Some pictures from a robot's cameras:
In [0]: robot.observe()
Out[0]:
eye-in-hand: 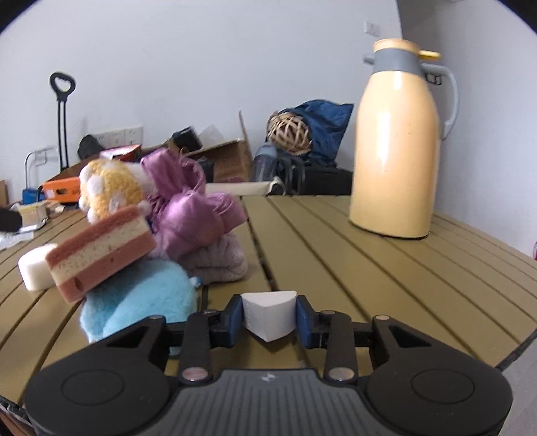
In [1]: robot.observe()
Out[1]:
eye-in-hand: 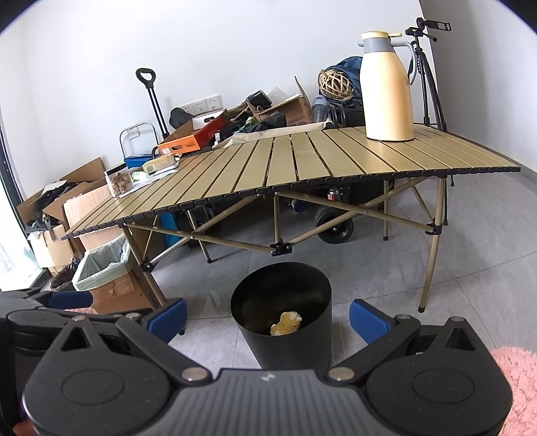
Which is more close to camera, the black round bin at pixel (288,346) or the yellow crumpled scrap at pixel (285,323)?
The black round bin
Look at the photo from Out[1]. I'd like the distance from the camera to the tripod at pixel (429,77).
876 mm
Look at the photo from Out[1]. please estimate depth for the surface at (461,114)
1881 mm
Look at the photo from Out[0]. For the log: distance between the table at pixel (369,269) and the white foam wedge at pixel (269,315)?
166 mm
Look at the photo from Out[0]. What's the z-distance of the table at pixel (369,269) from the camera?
245 mm
